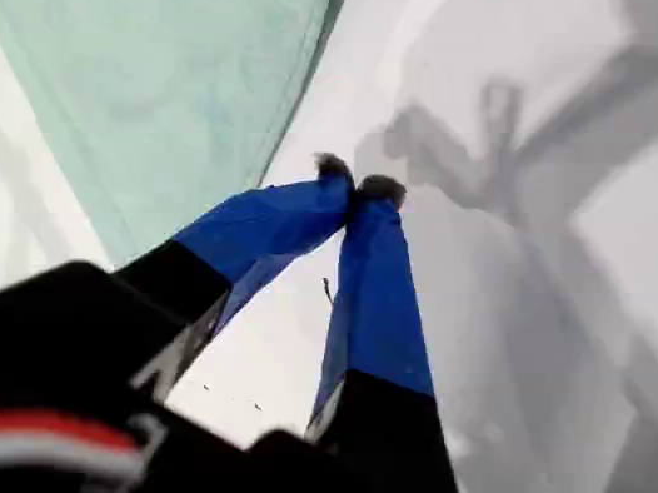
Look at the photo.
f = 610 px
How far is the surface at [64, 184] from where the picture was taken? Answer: Around 38.8 cm.
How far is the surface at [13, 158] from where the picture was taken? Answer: Around 43.9 cm.
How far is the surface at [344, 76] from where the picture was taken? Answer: Around 20.2 cm.
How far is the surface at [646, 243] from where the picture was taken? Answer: Around 15.2 cm.
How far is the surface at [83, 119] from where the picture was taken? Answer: Around 33.6 cm.
